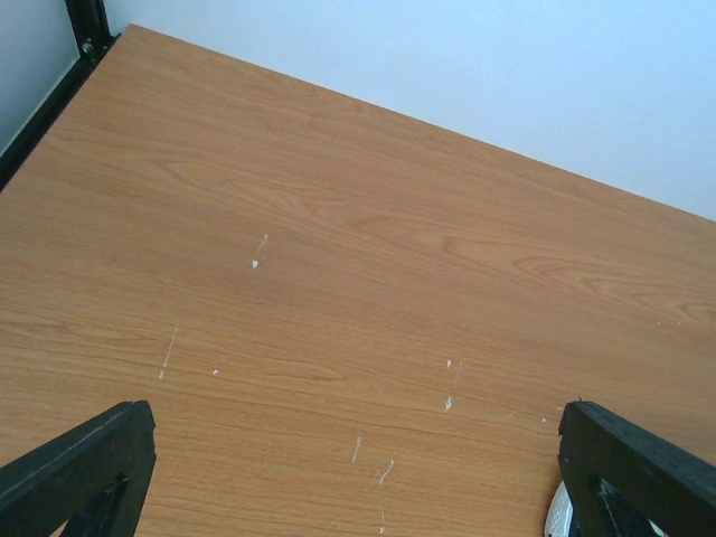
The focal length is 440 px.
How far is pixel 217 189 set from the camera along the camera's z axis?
1.446 ft

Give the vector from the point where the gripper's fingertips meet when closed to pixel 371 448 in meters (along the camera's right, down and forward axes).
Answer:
(0.014, 0.110, 0.261)

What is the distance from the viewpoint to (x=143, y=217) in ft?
1.313

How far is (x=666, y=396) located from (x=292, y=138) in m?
0.509

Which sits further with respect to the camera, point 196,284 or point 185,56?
point 185,56

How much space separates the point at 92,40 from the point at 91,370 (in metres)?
0.425

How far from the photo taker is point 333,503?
327 mm

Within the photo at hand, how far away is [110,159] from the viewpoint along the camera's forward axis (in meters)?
0.421

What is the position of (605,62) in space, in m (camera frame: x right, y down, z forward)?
(0.292, -0.242, 0.502)

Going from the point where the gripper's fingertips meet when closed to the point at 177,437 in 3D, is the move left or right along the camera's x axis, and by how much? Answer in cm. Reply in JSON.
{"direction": "left", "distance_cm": 13.0}

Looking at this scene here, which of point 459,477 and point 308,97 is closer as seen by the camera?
point 459,477

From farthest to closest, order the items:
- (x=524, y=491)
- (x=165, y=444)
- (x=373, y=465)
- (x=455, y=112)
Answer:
(x=455, y=112) → (x=524, y=491) → (x=373, y=465) → (x=165, y=444)

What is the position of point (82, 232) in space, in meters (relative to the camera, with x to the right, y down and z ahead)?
(-0.235, -0.034, 0.376)

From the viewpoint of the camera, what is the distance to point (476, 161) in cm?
58.9

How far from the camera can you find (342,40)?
0.520 metres

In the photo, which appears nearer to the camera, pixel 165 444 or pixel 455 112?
pixel 165 444

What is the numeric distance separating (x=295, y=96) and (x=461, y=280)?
306 mm

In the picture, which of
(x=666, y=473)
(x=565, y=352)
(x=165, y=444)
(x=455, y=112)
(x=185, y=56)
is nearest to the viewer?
(x=666, y=473)

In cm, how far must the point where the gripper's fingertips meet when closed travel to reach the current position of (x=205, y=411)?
27.4

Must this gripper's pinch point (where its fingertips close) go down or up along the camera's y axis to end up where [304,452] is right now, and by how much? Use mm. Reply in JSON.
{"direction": "down", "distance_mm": 107}

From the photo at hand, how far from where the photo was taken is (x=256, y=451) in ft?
1.082

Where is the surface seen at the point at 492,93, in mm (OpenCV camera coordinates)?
(177, -226, 555)

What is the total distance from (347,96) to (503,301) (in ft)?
1.086

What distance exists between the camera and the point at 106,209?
0.394m

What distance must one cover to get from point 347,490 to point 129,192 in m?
0.326

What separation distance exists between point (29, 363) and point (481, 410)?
370mm

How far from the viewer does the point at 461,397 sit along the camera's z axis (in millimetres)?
403
